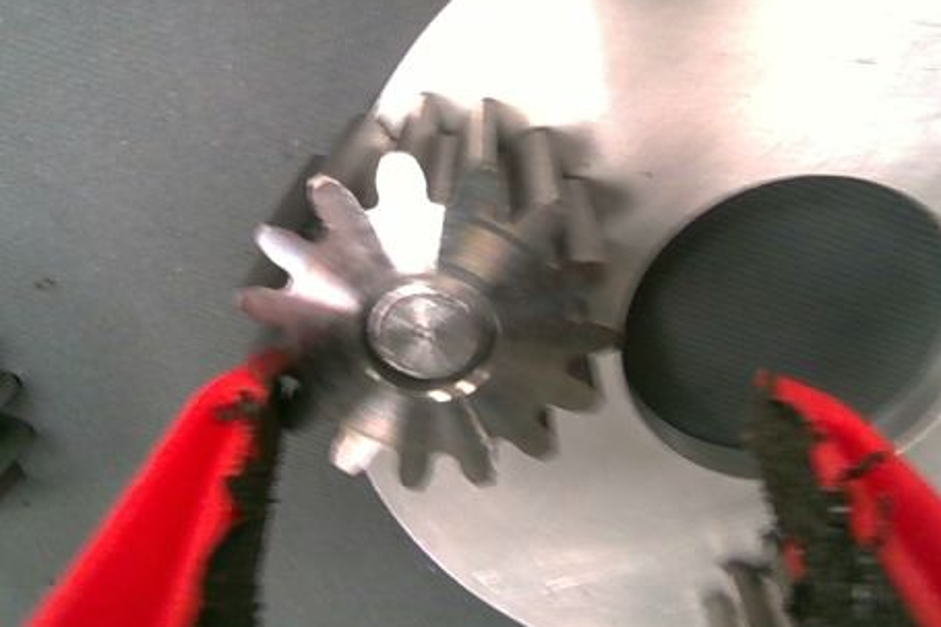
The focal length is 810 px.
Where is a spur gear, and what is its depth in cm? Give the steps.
Pixel: (433, 313)
Edge pixels: (347, 136), (540, 457)
Size in the image = √((540 - 347)² + (457 - 136)²) = 375 px
True size ≈ 4.3 cm
Depth = focal length · true size / size in the image = 810 · 4.3 / 375 = 9.3 cm
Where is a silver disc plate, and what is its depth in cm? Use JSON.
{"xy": [791, 3], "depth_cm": 9.5}
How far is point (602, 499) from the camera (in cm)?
12.3
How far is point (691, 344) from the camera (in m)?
0.125
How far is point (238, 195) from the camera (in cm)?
12.3
